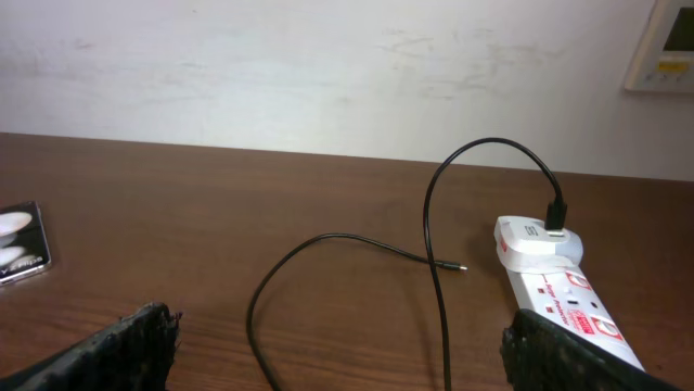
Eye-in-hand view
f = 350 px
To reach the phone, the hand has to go left.
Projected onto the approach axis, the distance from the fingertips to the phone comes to twenty-four centimetres.
